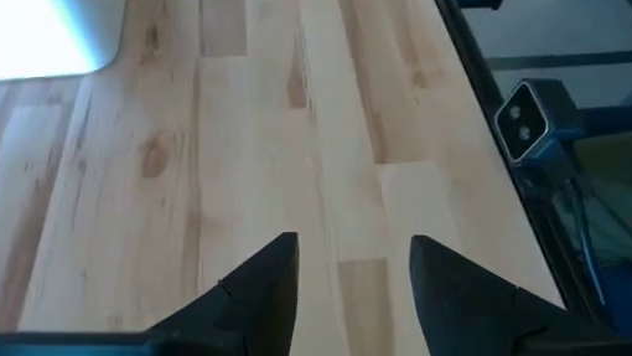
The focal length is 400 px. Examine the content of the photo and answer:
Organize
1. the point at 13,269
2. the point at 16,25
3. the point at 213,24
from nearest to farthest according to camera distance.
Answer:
the point at 13,269 → the point at 16,25 → the point at 213,24

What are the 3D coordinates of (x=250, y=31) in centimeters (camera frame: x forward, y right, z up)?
(36.1, -5.8, 13.0)

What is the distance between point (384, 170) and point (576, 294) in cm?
14.3

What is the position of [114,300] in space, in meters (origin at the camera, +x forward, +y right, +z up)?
(0.233, -0.117, -0.071)

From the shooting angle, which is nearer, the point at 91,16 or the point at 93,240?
the point at 93,240

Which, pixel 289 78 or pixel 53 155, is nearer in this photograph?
pixel 53 155

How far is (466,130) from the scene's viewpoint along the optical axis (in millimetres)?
308

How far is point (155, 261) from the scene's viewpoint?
9.70 inches

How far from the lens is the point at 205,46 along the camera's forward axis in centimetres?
34.9

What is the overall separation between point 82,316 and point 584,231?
0.304m

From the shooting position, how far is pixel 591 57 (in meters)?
1.528

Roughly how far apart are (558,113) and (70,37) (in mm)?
342

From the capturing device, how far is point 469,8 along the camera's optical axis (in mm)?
652

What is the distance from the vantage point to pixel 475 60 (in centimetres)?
35.1

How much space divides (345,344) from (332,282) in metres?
0.036

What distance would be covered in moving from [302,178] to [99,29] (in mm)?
194

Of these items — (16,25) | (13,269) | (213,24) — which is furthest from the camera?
(213,24)

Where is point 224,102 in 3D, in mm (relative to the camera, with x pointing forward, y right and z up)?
(316, -71, 59)

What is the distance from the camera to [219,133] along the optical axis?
30.0 centimetres

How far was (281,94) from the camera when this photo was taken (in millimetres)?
322

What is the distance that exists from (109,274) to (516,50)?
1.662 metres

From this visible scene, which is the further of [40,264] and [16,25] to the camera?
[16,25]

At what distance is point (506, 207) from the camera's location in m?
0.273
